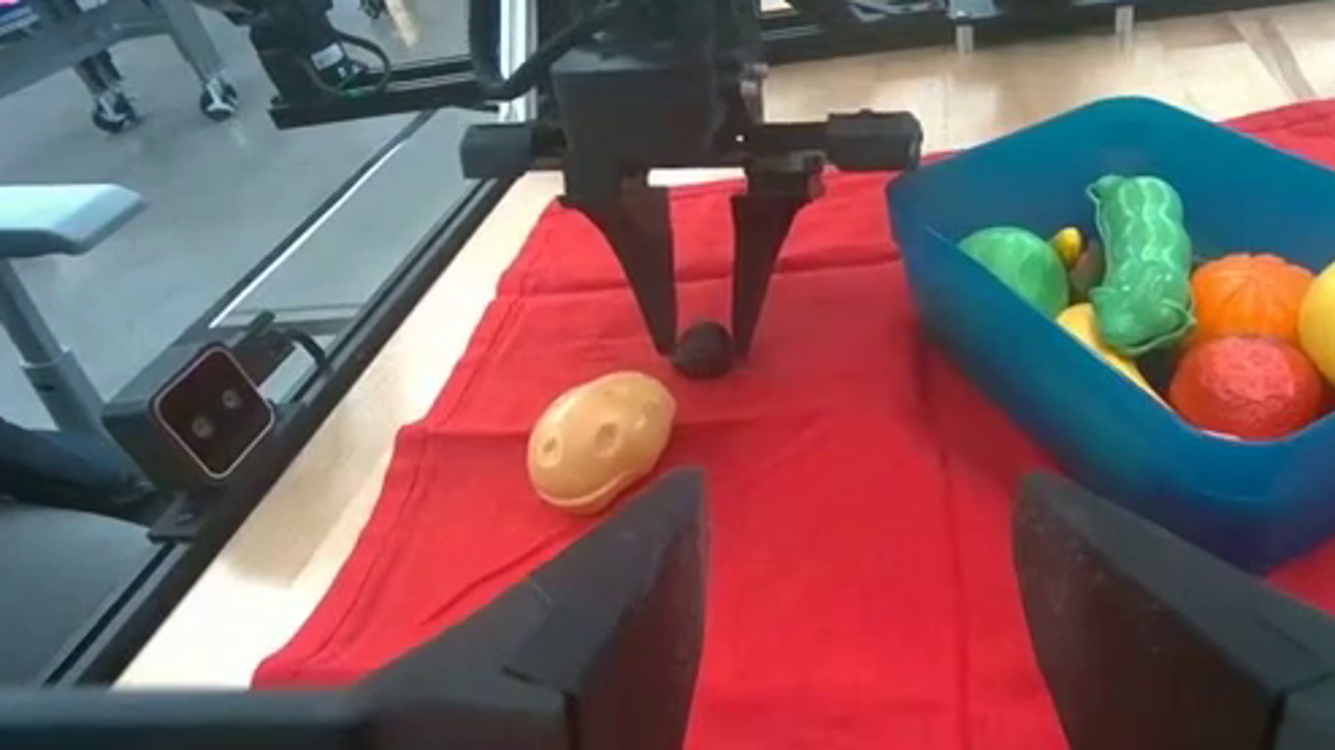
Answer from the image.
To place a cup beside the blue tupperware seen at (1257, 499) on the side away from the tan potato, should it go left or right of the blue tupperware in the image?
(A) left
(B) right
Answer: B
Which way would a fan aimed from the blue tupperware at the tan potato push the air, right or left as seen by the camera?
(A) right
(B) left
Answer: B
